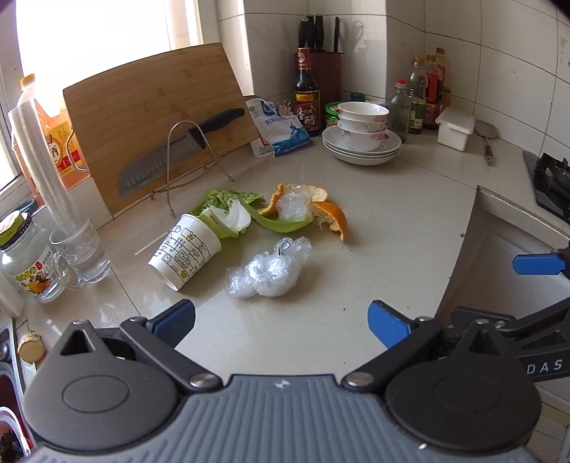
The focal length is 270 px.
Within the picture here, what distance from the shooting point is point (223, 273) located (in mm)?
351

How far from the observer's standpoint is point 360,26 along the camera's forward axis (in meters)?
0.527

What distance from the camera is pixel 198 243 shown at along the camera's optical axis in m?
0.322

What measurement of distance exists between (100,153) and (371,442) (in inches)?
19.03

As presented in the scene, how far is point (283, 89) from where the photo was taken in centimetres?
68.1

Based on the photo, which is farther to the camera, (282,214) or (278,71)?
(278,71)

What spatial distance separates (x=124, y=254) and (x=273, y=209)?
0.865 ft

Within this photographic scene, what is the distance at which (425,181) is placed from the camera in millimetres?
493

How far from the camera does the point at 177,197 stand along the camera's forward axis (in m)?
0.506

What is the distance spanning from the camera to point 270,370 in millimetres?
249

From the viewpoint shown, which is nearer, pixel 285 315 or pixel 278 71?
pixel 285 315

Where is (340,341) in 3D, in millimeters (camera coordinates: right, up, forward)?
(62, -109, 267)

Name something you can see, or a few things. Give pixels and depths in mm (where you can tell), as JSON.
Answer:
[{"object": "blown-out white window", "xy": [106, 32]}, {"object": "white wall tiles", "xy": [499, 53]}, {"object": "pale stone counter", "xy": [374, 228], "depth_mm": 396}]

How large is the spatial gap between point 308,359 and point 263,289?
3.66 inches

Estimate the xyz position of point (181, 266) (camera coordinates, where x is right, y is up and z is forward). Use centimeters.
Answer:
(-12.3, -3.3, 30.8)

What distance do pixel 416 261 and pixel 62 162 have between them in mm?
613

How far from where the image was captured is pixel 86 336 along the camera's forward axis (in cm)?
7.1
